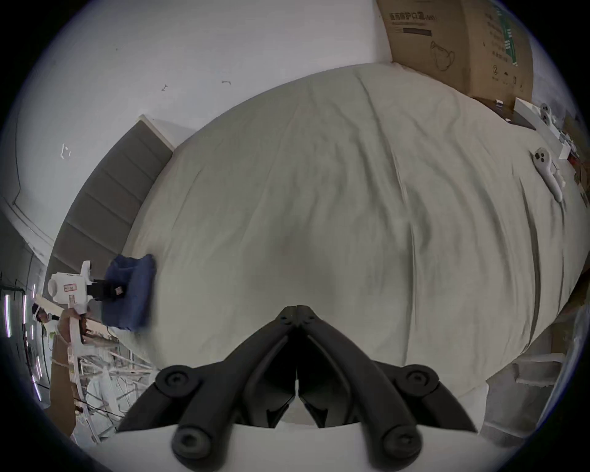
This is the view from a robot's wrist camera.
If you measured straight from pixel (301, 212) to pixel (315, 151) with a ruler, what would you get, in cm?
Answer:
13.3cm
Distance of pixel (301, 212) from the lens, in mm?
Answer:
235mm
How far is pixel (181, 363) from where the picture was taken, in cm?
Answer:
18.9cm
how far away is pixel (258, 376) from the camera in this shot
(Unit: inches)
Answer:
1.8in
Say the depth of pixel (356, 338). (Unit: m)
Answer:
0.140m
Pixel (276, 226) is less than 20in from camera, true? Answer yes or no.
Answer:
yes
